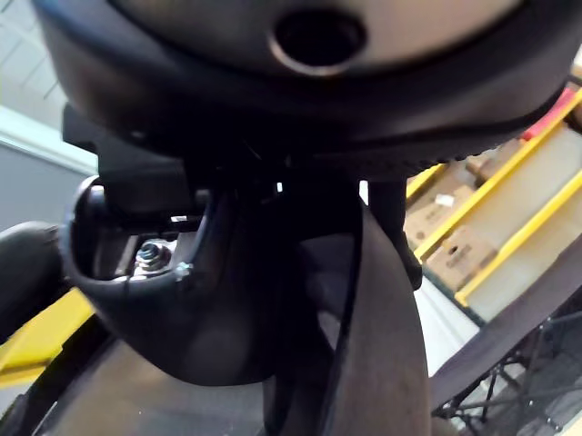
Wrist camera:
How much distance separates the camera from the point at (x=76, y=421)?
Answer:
105mm
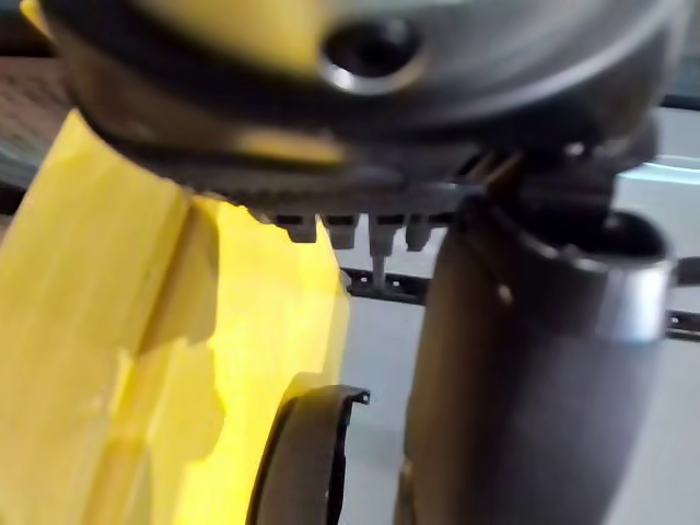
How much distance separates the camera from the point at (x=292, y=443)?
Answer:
228mm
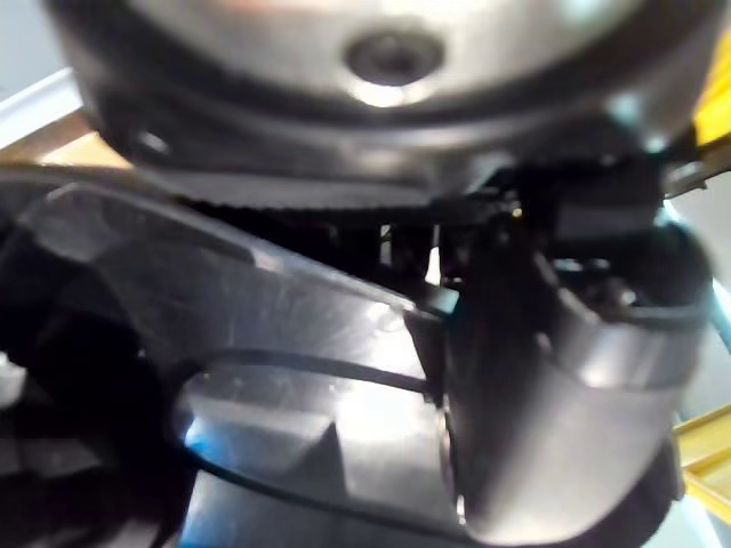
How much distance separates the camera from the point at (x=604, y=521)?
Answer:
107mm
